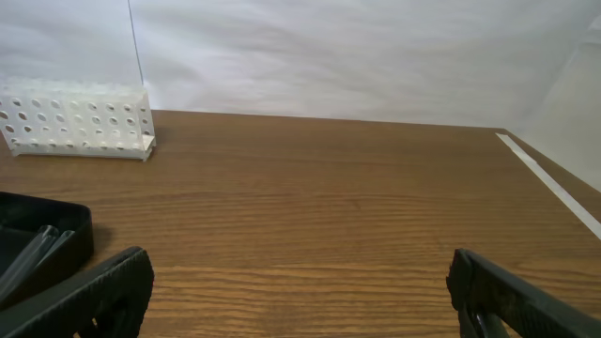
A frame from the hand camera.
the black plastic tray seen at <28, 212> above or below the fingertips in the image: above
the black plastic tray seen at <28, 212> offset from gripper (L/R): 283 mm left
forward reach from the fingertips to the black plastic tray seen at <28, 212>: 179 mm
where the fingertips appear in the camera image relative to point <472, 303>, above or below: above
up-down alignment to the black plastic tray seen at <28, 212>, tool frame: 113 mm down
